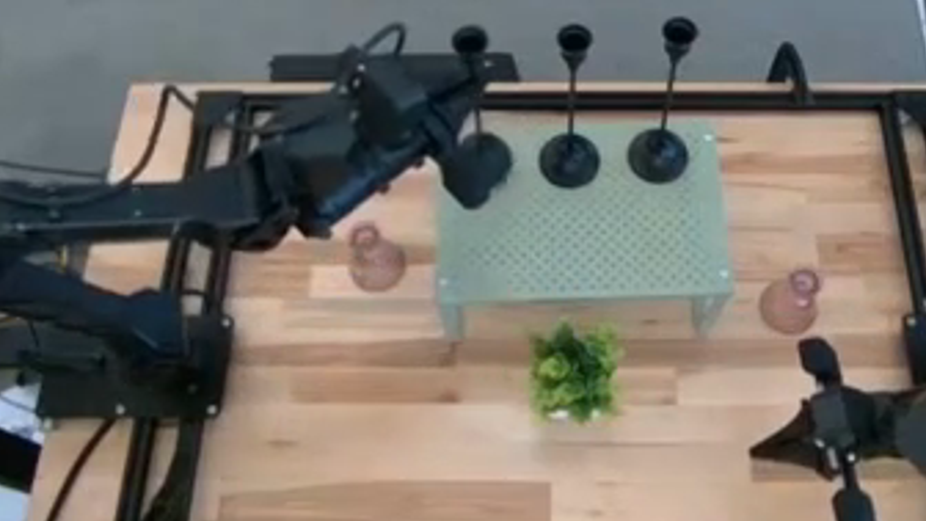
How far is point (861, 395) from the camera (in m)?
0.80
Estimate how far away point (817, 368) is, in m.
0.85
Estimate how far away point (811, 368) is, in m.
0.85
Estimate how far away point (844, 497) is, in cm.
79.1
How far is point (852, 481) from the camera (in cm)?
81.7
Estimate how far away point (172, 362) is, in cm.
92.2
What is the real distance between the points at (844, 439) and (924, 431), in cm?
6.9
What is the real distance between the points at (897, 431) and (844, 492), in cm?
7.3
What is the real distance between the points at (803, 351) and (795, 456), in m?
0.10
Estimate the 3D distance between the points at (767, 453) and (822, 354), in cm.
11.2
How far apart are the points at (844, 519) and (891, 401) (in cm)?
11.6
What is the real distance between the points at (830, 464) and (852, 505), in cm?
4.8
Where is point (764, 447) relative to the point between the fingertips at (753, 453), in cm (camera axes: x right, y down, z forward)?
0.9, -0.8, -1.0
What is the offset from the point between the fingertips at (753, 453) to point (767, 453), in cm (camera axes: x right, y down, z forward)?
1.0, -0.4, -1.6
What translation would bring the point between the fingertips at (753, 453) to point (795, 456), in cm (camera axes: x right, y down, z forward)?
3.2, -0.6, -3.4
